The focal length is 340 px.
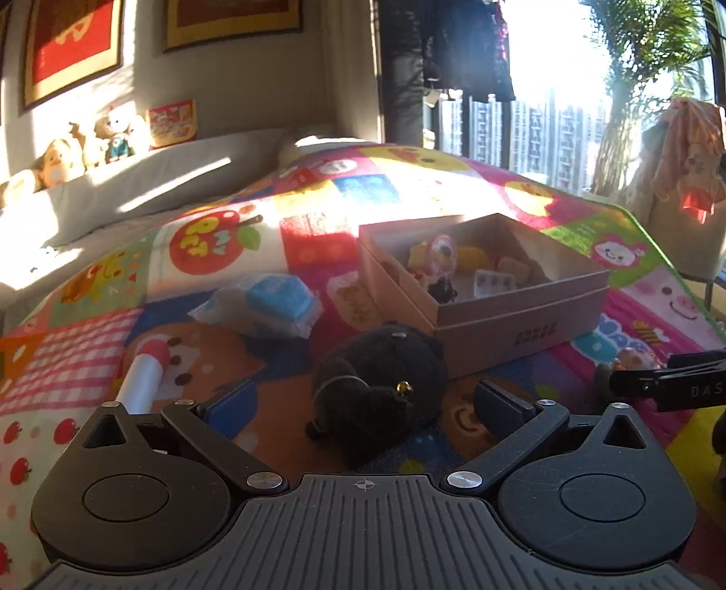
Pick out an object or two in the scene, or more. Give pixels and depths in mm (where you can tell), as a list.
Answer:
- pink cardboard box (517, 313): 232 mm
- blue-and-white tissue pack (268, 304): 273 mm
- red-and-white rocket toy (141, 377): 214 mm
- black plush toy (381, 386)

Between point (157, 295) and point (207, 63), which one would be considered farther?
point (207, 63)

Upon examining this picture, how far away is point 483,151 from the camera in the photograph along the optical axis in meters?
3.024

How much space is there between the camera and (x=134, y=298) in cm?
37.3

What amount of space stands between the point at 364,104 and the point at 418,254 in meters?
0.945

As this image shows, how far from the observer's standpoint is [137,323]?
0.328 metres

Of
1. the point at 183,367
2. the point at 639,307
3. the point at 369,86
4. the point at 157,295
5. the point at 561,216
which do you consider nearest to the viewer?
the point at 183,367

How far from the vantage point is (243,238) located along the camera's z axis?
1.429 feet

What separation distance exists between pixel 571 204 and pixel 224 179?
1.219 metres

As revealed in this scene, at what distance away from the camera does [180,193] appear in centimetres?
118.5

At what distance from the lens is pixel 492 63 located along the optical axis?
1565mm

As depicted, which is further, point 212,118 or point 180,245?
point 212,118

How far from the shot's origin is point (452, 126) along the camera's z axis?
132.05 inches

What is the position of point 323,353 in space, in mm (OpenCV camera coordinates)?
(-34, 46, 282)

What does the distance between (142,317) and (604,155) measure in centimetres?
214.9

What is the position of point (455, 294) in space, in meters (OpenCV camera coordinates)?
(0.091, -0.005, 0.328)

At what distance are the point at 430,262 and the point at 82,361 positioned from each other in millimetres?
394

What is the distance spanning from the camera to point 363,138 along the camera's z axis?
112.5 centimetres
